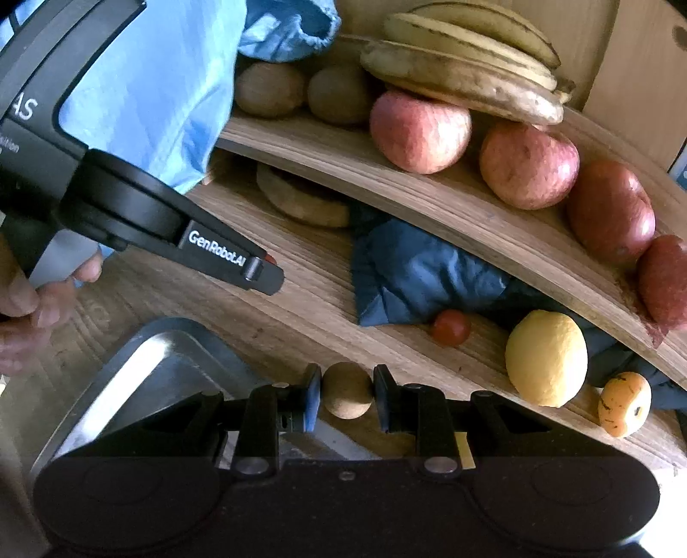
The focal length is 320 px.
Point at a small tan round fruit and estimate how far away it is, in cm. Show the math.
Position in the image: (347, 384)
Endpoints: (347, 362), (347, 419)
Apparent size = 419 − 362 = 57 px
True size ≈ 2.6 cm
Depth = focal length × true size ÷ apparent size = 320 × 2.6 ÷ 57 = 14.6 cm
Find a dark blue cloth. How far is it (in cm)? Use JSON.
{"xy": [408, 274], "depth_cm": 19.6}
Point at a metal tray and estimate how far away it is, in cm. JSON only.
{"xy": [175, 359], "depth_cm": 18.4}
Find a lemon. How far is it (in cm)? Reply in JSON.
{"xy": [545, 347], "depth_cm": 15.7}
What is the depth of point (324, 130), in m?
0.223
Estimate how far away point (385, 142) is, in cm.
17.7
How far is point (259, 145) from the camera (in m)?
0.212
